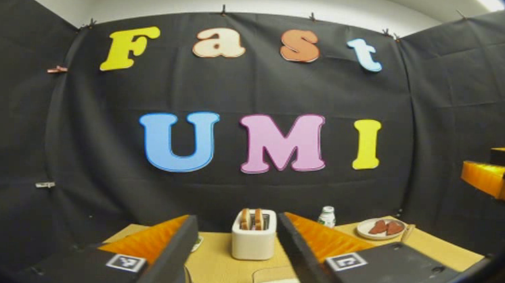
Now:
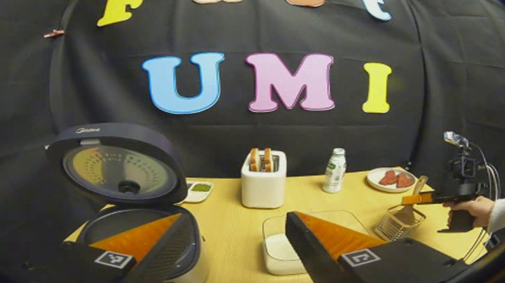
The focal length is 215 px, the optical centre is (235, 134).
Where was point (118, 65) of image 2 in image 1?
[116, 116]
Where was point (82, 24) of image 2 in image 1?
[86, 64]
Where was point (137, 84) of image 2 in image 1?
[132, 138]
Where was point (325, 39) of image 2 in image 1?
[318, 97]
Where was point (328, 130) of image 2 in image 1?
[318, 188]
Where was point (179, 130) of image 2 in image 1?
[172, 187]
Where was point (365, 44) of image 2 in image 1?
[356, 99]
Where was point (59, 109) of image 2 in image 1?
[54, 148]
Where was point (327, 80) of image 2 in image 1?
[318, 141]
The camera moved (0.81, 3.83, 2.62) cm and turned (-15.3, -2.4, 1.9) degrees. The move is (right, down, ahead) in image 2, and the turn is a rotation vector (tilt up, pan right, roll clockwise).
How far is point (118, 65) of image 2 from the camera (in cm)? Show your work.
Same point in image 1: (116, 116)
Lens distortion: too large to triangulate
Depth by eye ≈ 80.0 cm
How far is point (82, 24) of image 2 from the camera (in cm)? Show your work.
Same point in image 1: (86, 64)
Lens distortion: too large to triangulate
Depth by eye ≈ 72.7 cm
